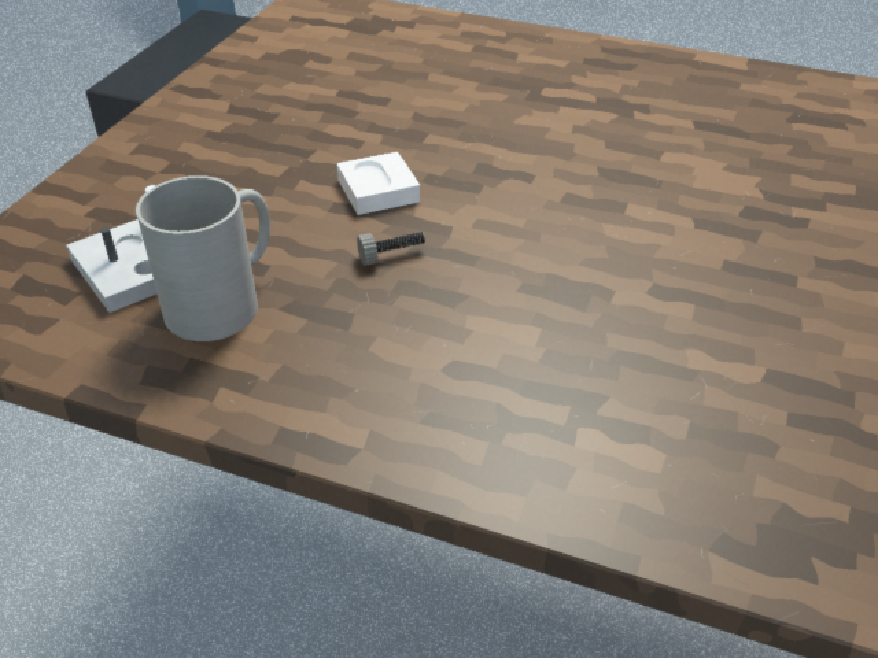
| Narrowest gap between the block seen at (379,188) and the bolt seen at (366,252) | 6.3 cm |
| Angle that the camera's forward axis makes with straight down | 48° |
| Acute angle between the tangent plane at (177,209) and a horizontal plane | 90° |
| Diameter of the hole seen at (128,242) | 2.5 cm |
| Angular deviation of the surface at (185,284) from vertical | 0° |
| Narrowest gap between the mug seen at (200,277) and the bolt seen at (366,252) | 8.2 cm |
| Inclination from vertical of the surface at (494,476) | 90° |
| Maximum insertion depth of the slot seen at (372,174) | 0.6 cm |
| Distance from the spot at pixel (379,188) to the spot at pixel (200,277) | 25.8 cm |
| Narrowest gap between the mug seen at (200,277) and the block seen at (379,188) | 11.8 cm |
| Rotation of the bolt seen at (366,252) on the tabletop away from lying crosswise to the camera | 20° |
